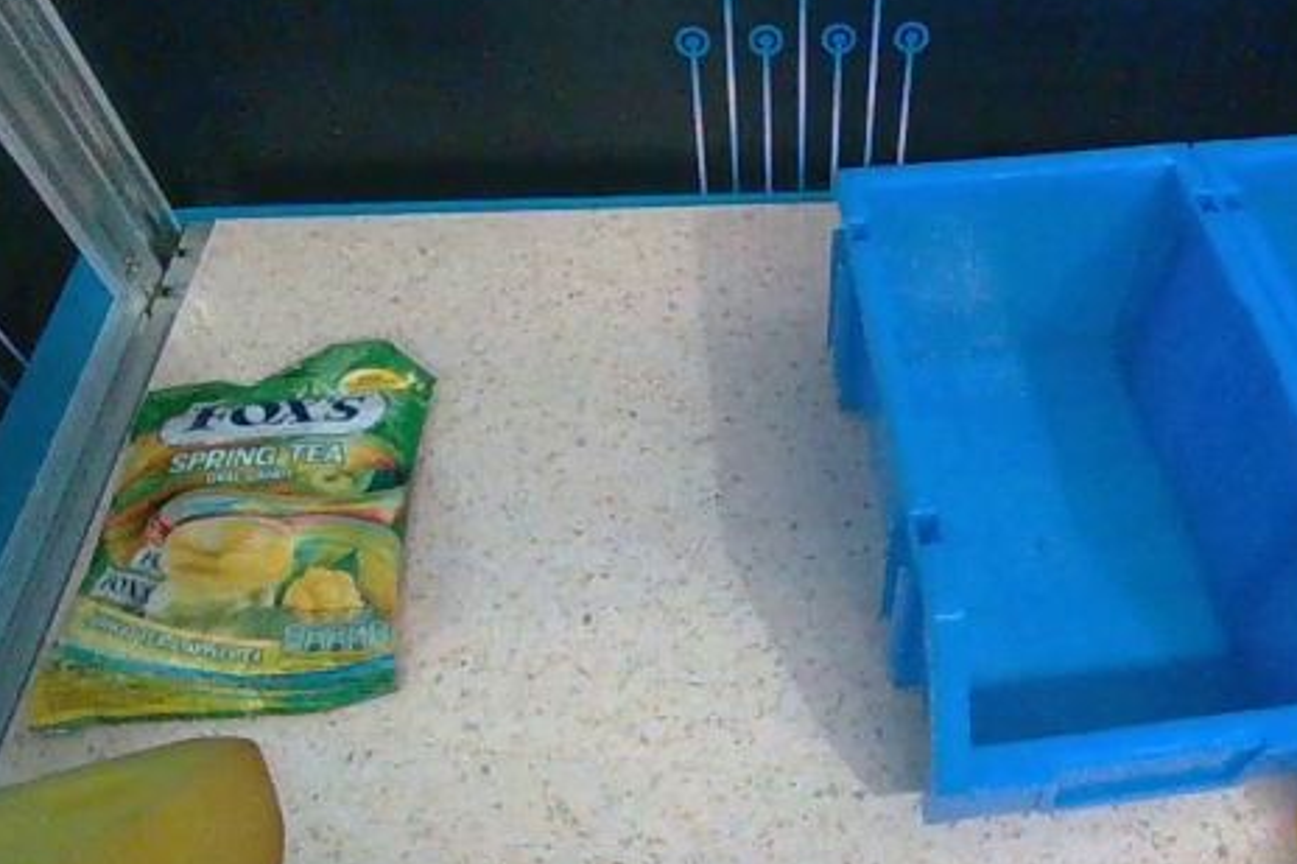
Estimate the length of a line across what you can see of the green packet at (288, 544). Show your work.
True size ≈ 12.4 cm
Opposite edges: (103, 520), (400, 559)
Size in the image = √((400 − 103)² + (559 − 520)²) = 300 px
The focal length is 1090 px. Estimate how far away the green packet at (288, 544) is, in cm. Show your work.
Distance = focal length × true size / size in the image = 1090 × 12.4 / 300 = 45.1 cm
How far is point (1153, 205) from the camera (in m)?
0.462
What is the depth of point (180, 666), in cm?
41.1
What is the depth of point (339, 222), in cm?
58.7
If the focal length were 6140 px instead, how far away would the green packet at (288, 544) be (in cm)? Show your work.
Distance = focal length × true size / size in the image = 6140 × 12.4 / 300 = 253.8 cm
